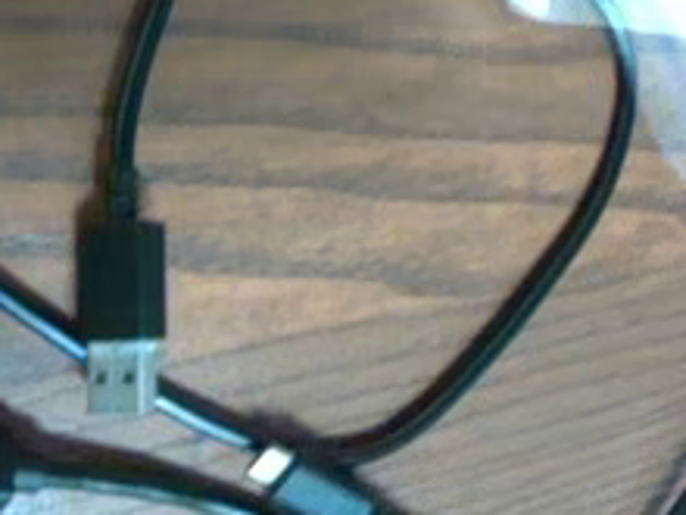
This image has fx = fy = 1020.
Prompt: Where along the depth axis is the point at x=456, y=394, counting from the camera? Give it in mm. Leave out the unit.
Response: 226

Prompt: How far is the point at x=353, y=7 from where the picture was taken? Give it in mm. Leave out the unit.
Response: 211

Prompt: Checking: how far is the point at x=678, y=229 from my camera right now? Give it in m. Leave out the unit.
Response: 0.257

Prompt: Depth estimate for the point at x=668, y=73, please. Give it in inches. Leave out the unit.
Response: 10.0

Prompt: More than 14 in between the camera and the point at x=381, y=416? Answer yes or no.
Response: No.

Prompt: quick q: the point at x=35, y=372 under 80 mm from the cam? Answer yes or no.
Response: No.

